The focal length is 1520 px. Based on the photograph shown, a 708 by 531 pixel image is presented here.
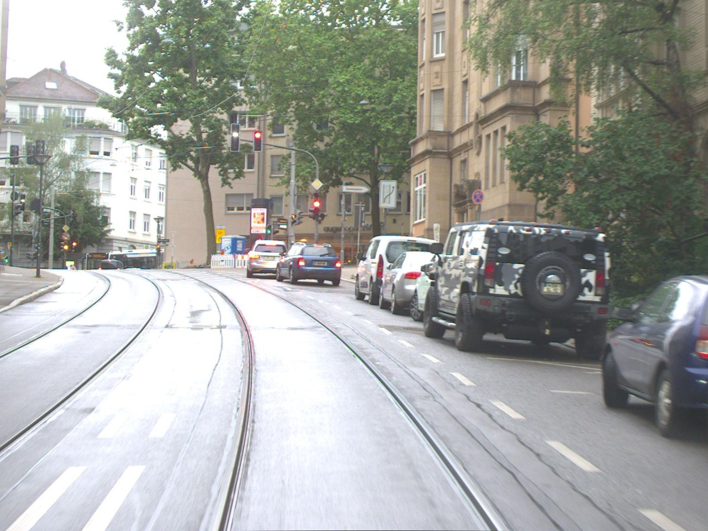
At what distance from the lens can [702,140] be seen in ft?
97.8

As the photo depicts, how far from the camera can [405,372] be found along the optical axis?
678 inches

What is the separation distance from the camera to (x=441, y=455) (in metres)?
10.7

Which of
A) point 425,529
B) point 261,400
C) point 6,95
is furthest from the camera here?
point 6,95

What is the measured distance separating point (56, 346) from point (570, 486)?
11998mm

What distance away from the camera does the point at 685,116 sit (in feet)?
104

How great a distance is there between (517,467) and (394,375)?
645cm

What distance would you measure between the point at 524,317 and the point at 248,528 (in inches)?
542

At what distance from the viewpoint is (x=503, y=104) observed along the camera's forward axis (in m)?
54.2

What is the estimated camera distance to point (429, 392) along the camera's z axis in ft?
49.2

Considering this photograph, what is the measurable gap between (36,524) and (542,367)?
11.8 metres

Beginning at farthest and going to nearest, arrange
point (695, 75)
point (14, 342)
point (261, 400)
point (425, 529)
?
point (695, 75) > point (14, 342) > point (261, 400) > point (425, 529)

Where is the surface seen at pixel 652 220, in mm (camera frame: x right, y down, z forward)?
(5791, -867, 29342)

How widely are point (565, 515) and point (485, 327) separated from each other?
13.3 m

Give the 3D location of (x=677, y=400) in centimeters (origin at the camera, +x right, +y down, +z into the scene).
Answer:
(264, 110, 1234)

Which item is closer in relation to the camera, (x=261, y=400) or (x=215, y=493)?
(x=215, y=493)

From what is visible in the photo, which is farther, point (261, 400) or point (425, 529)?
point (261, 400)

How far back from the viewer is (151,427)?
39.8ft

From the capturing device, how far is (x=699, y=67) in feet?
113

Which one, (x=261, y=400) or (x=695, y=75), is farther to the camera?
(x=695, y=75)

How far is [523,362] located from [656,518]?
36.6 ft

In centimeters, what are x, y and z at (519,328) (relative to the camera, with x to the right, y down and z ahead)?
(239, 90, 2188)

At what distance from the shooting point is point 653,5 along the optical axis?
29498mm
